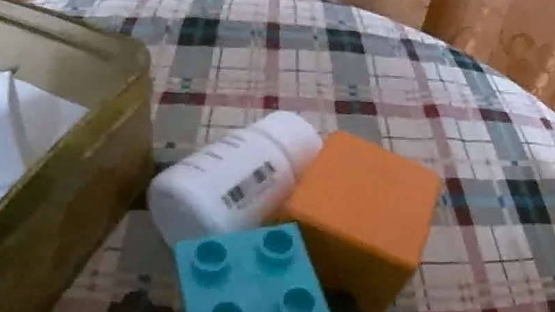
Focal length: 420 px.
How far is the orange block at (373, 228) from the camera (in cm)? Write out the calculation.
True span ≈ 3.9 cm
Edge pixels: (298, 181), (420, 259)
Apparent span = √((420 - 298)² + (259 - 181)²) = 145 px
Distance from the camera = focal length · true span / apparent span = 420 · 3.9 / 145 = 11.3 cm
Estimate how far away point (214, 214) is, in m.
0.11
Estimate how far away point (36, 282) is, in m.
0.11
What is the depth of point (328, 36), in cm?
22.2
